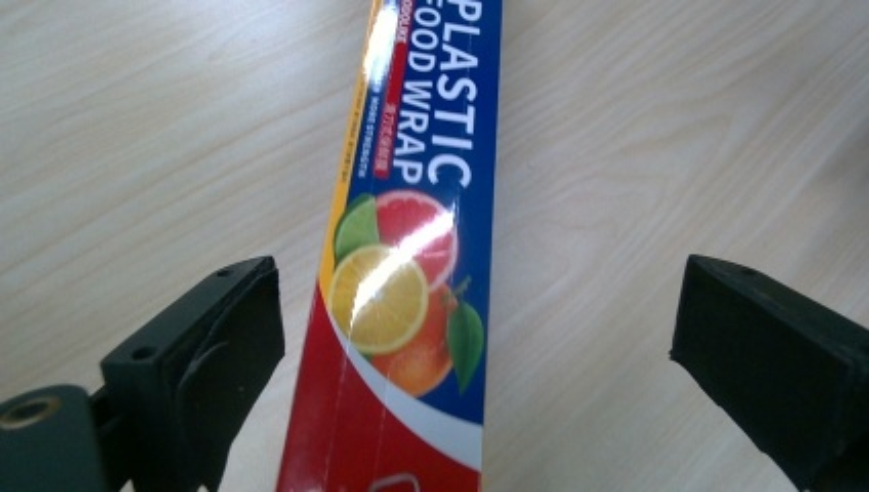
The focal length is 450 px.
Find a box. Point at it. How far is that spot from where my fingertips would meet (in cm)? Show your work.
Where the fingertips would meet: pixel (472, 275), depth ≈ 11.4 cm
Box: pixel (384, 435), depth ≈ 10.9 cm
Forward = object depth − fingertip depth = 10.9 − 11.4 = -0.5 cm
Right of the fingertips ≈ -2.2 cm
Down from the fingertips ≈ 3.9 cm
Distance = √(forward² + right² + down²) = √((-0.5)² + (-2.2)² + 3.9²) = 4.5 cm
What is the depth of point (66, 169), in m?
0.19
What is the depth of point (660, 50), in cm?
24.3
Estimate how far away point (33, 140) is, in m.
0.19
